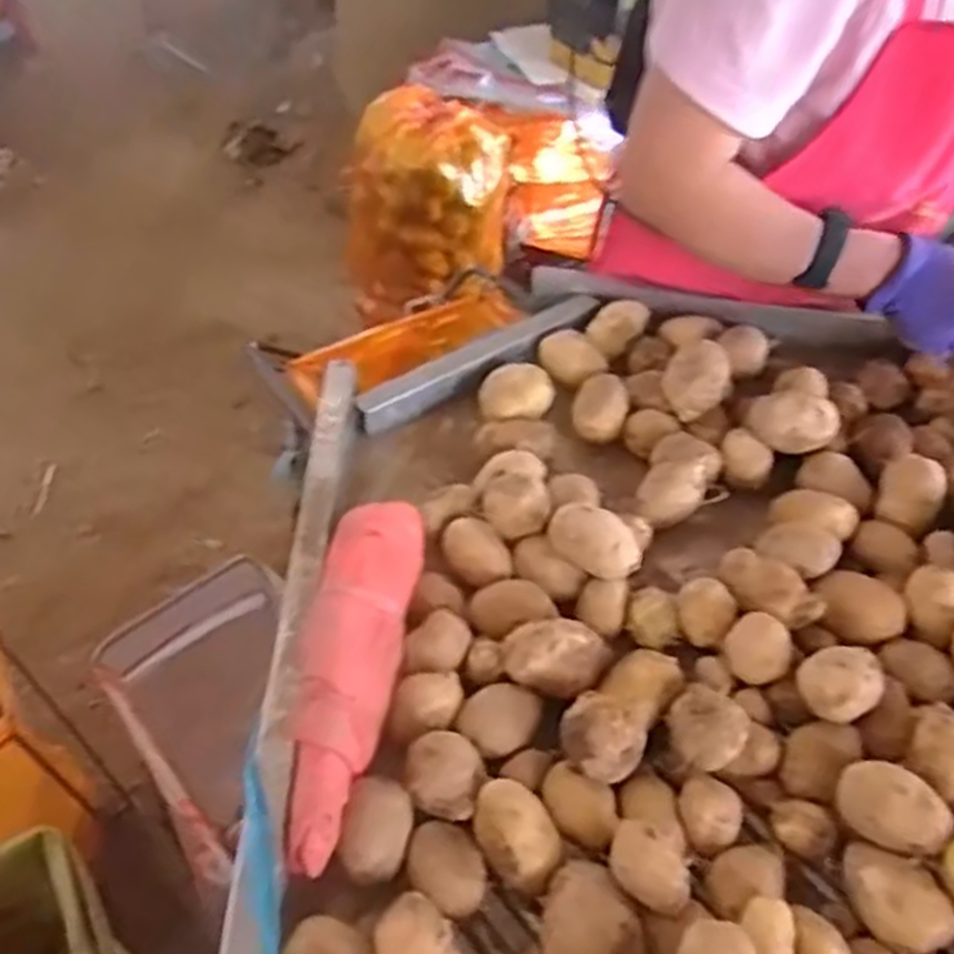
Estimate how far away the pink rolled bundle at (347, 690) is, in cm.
65.7
